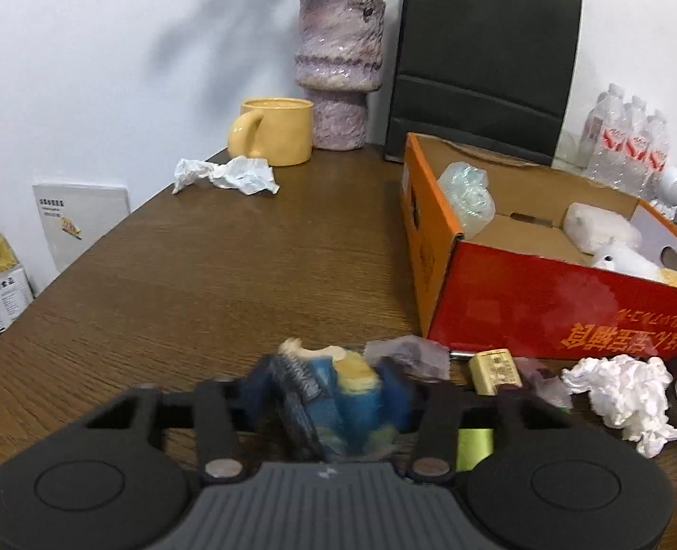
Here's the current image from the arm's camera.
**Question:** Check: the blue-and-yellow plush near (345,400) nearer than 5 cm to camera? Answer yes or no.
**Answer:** no

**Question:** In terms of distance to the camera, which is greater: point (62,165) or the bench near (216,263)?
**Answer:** point (62,165)

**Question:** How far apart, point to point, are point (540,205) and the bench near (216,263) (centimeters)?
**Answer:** 34.8 cm

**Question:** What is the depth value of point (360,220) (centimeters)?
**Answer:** 31.8 cm

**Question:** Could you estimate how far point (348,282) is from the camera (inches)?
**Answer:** 9.5 in

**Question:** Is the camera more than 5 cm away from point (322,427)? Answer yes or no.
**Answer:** yes

